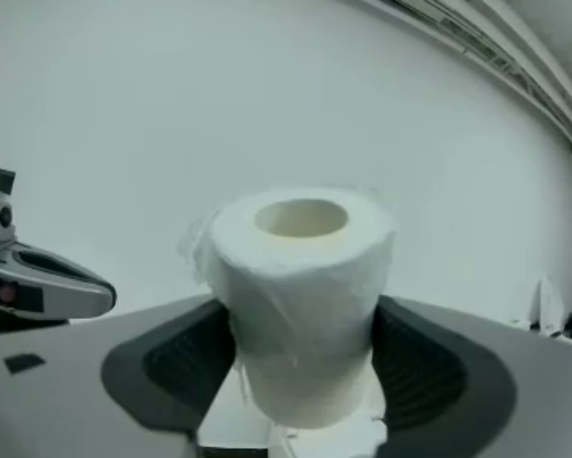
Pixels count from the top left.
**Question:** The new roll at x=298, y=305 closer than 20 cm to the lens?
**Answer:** yes

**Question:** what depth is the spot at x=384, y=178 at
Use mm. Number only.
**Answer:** 1073

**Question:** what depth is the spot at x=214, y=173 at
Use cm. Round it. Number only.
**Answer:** 90

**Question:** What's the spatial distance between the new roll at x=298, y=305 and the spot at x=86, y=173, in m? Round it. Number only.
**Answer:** 1.09

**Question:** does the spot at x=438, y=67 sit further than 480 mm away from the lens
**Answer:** yes

